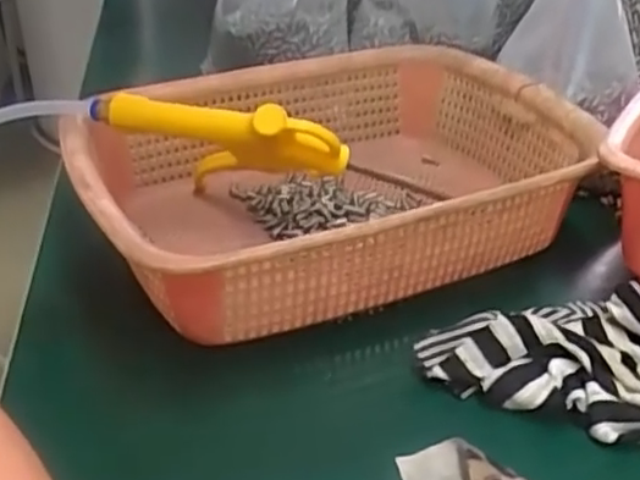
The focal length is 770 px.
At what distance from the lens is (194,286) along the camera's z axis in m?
0.370

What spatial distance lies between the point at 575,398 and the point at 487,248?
10.5cm

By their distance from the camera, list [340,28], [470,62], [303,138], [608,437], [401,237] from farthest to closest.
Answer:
[340,28]
[470,62]
[303,138]
[401,237]
[608,437]

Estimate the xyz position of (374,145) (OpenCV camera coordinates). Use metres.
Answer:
(0.042, -0.072, 0.594)

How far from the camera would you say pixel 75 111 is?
19.17 inches

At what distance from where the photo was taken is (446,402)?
1.232 feet

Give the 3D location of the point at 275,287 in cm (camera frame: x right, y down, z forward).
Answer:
(-2.2, 2.3, 37.8)

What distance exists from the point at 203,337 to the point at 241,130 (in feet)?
0.393

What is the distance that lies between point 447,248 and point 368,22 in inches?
13.73

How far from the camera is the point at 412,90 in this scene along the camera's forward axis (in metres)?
0.579

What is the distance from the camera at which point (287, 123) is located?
42.4cm

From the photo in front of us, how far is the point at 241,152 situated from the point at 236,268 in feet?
0.415

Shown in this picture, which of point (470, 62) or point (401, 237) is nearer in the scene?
point (401, 237)

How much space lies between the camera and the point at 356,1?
735 mm

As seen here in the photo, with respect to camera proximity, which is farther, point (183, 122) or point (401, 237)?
point (183, 122)

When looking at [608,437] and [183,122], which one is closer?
[608,437]

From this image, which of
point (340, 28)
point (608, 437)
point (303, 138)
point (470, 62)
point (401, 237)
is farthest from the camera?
point (340, 28)

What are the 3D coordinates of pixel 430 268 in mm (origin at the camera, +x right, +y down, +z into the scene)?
(60, 15, 418)

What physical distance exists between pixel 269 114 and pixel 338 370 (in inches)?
5.77

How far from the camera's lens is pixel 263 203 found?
521mm

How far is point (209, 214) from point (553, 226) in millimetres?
224

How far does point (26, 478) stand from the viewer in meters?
0.268

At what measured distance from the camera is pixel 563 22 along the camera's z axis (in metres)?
0.521
